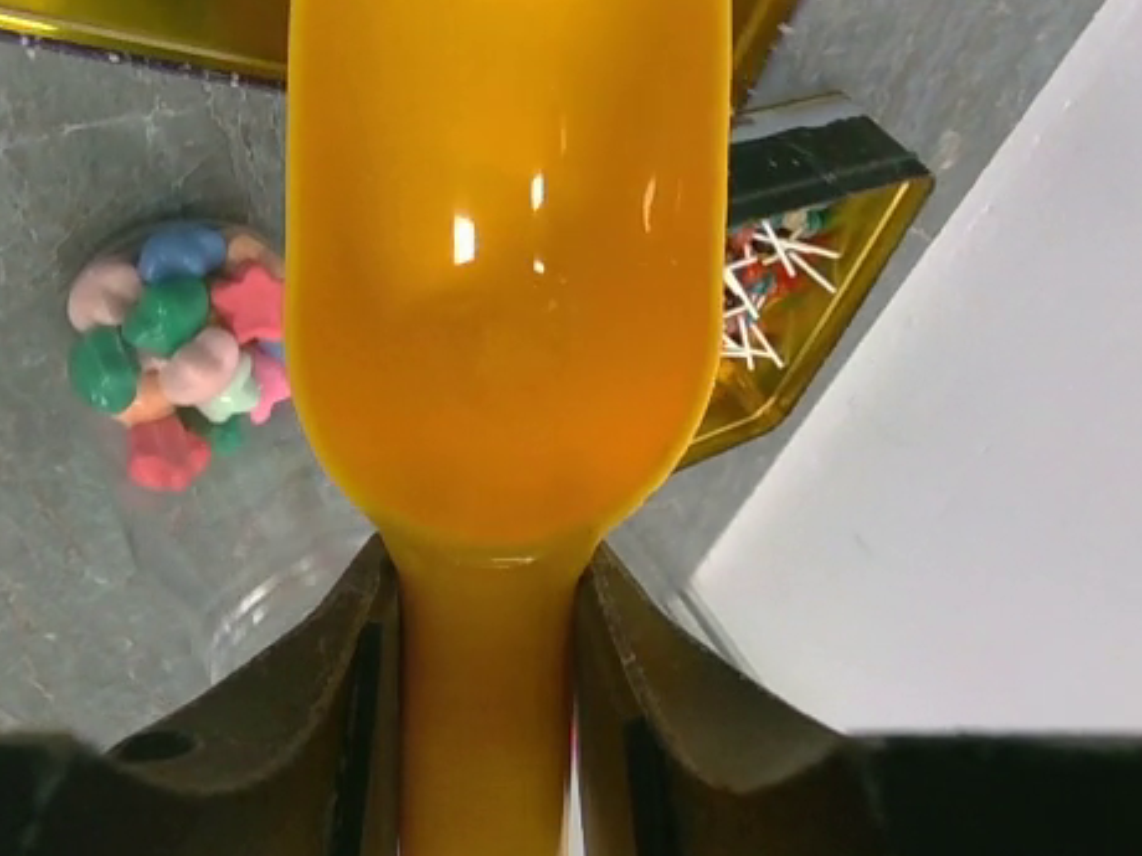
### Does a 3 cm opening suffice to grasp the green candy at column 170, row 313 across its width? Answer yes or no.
yes

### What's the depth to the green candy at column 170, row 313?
approx. 25.6 cm

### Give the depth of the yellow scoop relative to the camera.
approx. 10.7 cm

